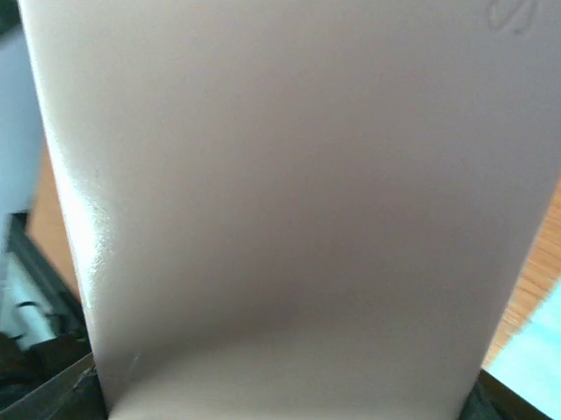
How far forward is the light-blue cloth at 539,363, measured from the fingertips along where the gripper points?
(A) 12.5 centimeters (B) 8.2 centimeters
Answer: B
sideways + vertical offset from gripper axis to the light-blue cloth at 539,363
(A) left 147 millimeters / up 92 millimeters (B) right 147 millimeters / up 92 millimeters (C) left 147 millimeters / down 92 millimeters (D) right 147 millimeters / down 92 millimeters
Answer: D
